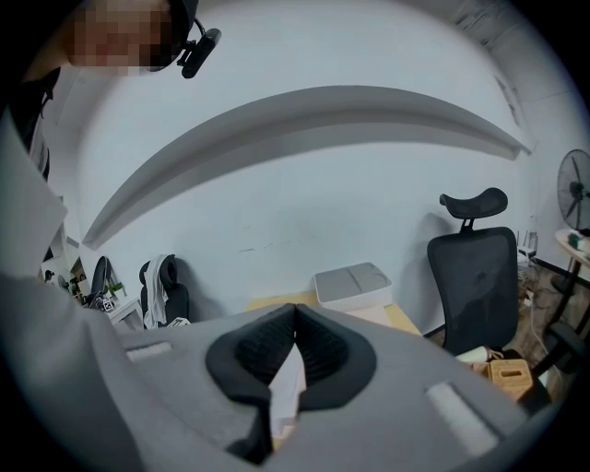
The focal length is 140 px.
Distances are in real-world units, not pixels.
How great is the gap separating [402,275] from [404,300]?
7.38 inches

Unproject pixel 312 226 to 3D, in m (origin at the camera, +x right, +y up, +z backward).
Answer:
(0.075, 0.038, -0.576)

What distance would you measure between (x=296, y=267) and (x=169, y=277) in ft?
2.065

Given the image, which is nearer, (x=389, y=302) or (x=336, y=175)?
(x=389, y=302)

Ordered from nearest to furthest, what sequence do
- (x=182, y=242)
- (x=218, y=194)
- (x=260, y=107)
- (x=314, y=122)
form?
1. (x=260, y=107)
2. (x=314, y=122)
3. (x=218, y=194)
4. (x=182, y=242)

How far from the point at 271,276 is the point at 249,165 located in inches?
19.81

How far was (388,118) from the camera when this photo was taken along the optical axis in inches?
18.15

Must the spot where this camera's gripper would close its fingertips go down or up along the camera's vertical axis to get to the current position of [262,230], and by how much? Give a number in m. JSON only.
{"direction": "up", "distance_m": 0.072}

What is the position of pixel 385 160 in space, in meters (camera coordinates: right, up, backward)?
(0.398, 0.328, -0.505)

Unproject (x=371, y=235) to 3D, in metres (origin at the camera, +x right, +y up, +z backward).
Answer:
(0.341, -0.001, -0.572)

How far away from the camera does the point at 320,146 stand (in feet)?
1.670

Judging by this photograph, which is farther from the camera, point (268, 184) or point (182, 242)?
point (182, 242)

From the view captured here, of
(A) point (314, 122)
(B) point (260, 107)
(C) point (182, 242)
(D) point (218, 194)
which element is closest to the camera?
(B) point (260, 107)

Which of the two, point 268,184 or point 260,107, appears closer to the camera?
point 260,107

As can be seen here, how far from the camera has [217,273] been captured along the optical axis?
0.647m

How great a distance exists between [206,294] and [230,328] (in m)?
0.826

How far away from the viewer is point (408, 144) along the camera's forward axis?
0.479 meters

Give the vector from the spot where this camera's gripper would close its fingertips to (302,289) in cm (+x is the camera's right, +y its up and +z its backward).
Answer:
(4.4, -20.3, -53.1)

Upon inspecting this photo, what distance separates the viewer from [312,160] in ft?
1.716

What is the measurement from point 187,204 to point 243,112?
496mm

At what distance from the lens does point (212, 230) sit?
0.601 meters

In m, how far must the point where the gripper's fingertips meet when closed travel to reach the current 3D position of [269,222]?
0.498

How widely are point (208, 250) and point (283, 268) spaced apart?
1.256 feet

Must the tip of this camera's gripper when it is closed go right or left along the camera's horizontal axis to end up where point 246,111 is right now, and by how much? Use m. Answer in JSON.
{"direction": "left", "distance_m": 0.163}

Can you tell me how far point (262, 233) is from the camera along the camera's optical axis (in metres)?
0.593

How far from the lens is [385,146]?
491mm

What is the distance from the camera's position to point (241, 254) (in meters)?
0.618
